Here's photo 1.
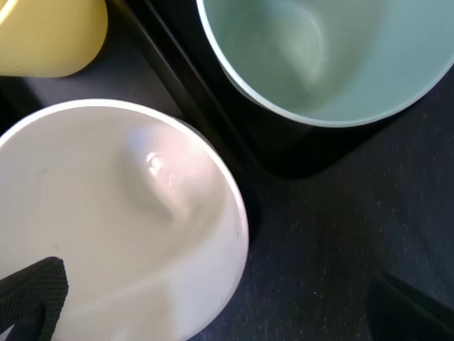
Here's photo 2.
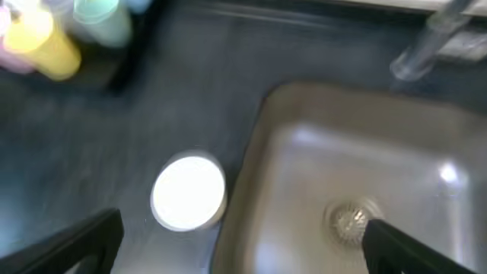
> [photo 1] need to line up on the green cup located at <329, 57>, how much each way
Right 5.3 cm, up 5.5 cm.
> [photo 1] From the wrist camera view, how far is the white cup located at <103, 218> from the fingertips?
Roughly 7.4 cm.
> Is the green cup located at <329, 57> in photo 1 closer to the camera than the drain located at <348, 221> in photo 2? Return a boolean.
True
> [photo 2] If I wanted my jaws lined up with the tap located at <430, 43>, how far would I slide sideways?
Right 25.6 cm.
